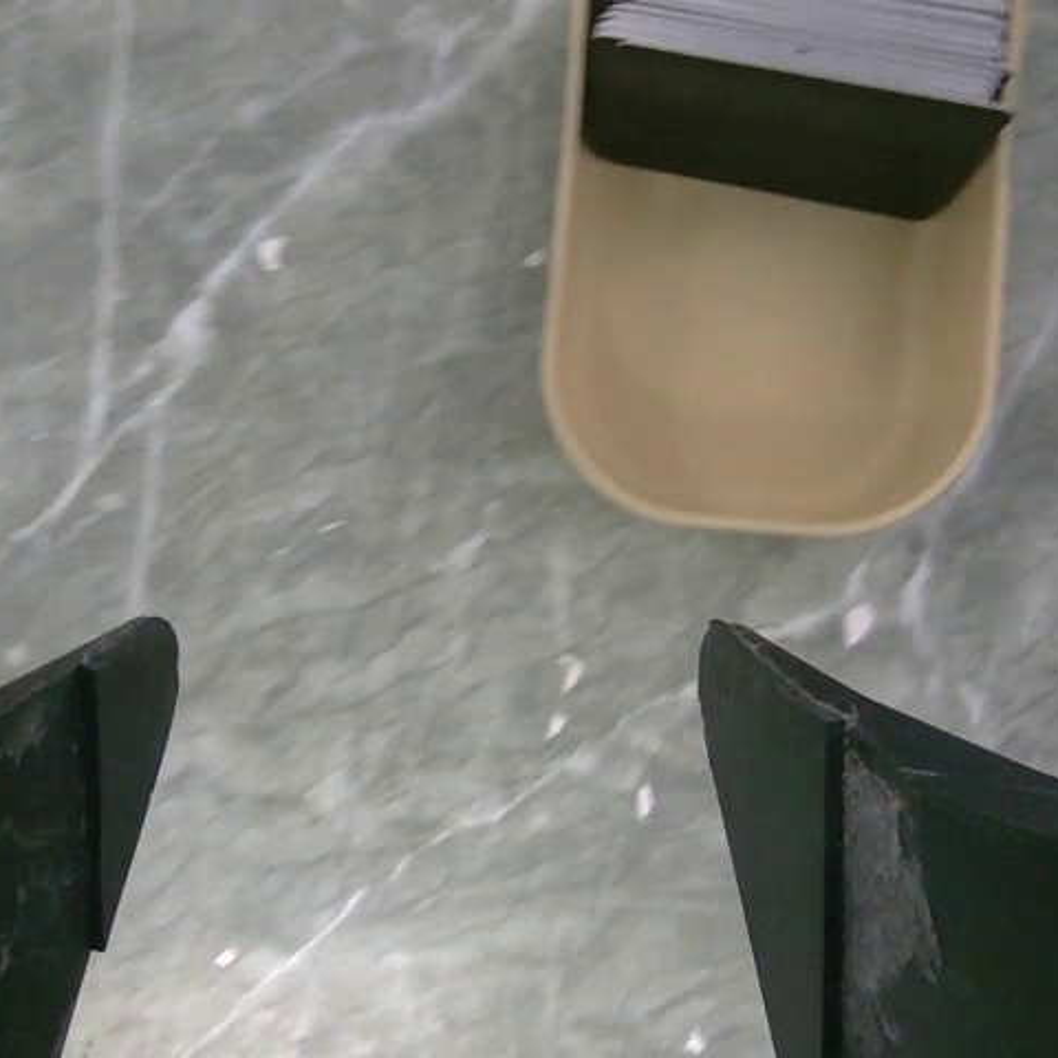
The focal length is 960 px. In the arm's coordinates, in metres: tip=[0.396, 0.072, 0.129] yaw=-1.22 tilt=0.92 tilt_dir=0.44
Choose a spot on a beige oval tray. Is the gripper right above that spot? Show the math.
Beige oval tray: pixel (768, 373)
Going straight down, the gripper lands at: (503, 610)
Offset right in the picture ~ 0.071 m
Offset up in the picture ~ 0.063 m
Picture right, in the arm's axes = (cos(yaw), sin(yaw)) = (cos(-1.22), sin(-1.22)) = (0.344, -0.939)
Picture up, in the arm's axes = (-sin(yaw), cos(yaw)) = (0.939, 0.344)
Move = offset right * picture right + offset up * picture up = 0.071 * (0.344, -0.939) + 0.063 * (0.939, 0.344) = (0.084, -0.045) m
New position = tip + move = (0.396, 0.072) + (0.084, -0.045) = (0.480, 0.027) m
Length of the move = sqrt(0.084**2 + (-0.045)**2) = 0.095 m
Lined up (within 0.02 m)? 0.095 >= 0.02, so no
